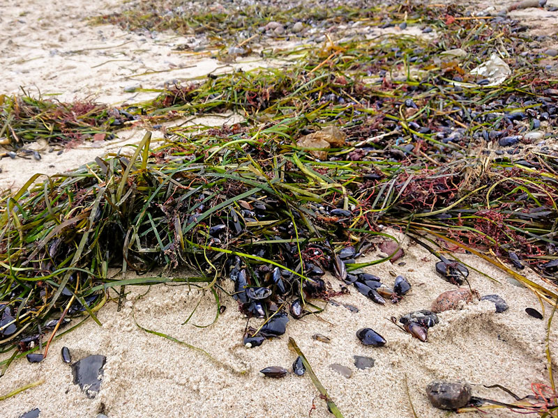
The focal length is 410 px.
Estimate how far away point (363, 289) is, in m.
0.525
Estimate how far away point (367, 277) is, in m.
0.540
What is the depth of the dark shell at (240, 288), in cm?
49.9
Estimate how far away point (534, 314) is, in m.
0.480
